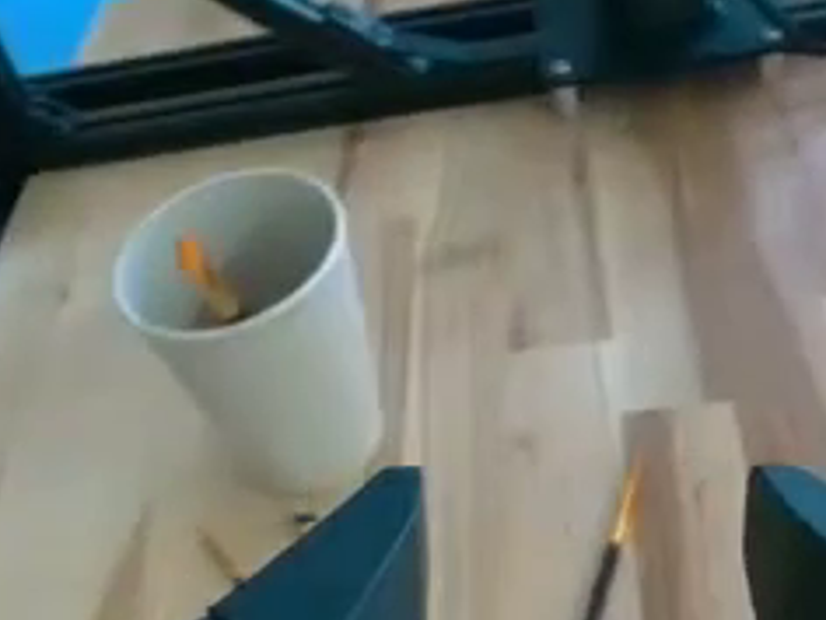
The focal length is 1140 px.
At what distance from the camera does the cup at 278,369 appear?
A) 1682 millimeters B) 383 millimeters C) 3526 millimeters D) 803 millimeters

B

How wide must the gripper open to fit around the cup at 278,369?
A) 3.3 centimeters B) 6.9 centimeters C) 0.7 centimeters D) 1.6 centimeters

B

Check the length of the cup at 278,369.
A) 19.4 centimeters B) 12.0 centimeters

B

